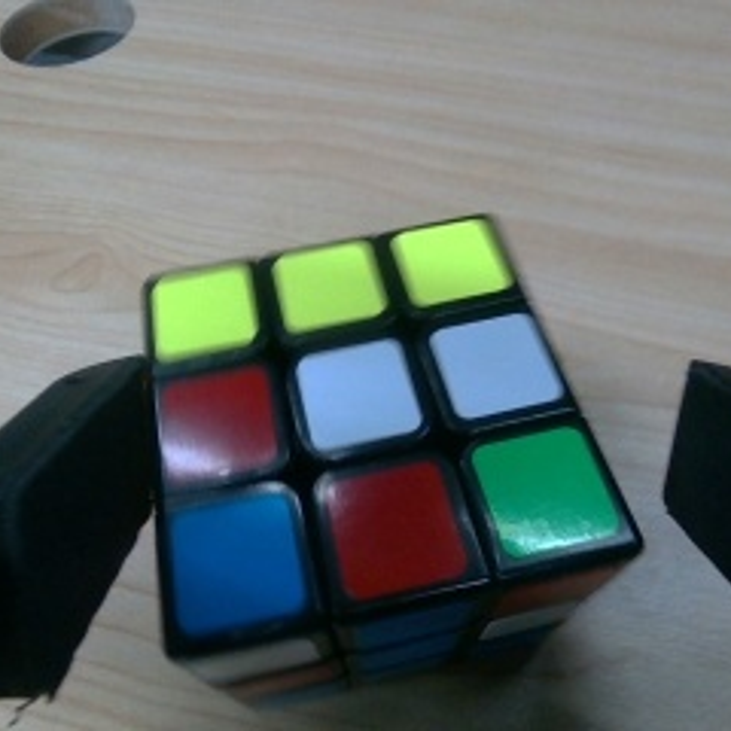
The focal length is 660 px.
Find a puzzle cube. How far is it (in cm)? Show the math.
Pixel: (385, 458)
Opposite edges: (158, 496), (580, 417)
Size in pixels = √((580 − 158)² + (496 − 417)²) = 429 px
Physical size ≈ 5.1 cm
Depth = focal length × physical size / size in pixels = 660 × 5.1 / 429 = 7.8 cm
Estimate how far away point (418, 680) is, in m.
0.119
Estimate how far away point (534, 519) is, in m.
0.073
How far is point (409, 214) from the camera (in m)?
0.181
